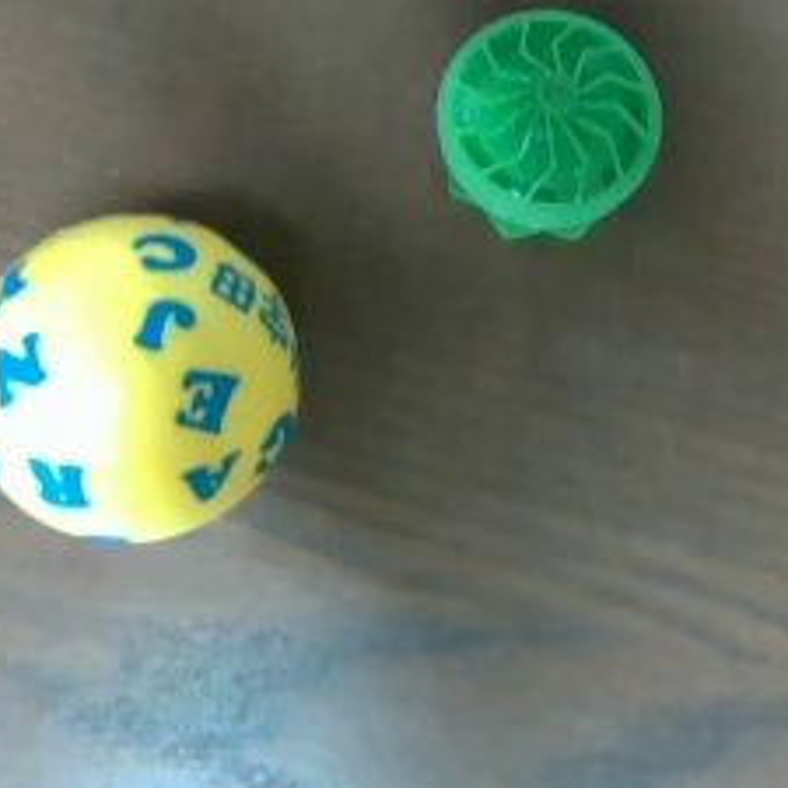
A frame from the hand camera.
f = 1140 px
Before I do anything, I need to know how wide the green toy seen at (551, 120) is.
A: 5.0 cm
B: 8.0 cm
C: 12.6 cm
D: 19.9 cm

A: 5.0 cm

Okay, the yellow ball seen at (131, 344) versus the green toy seen at (551, 120): which one's closer to the camera?
A: the green toy
B: the yellow ball

B: the yellow ball

So how far is the yellow ball seen at (131, 344) from the green toy seen at (551, 120)?
A: 6.9 cm
B: 4.4 cm
C: 2.9 cm
D: 10.7 cm

D: 10.7 cm

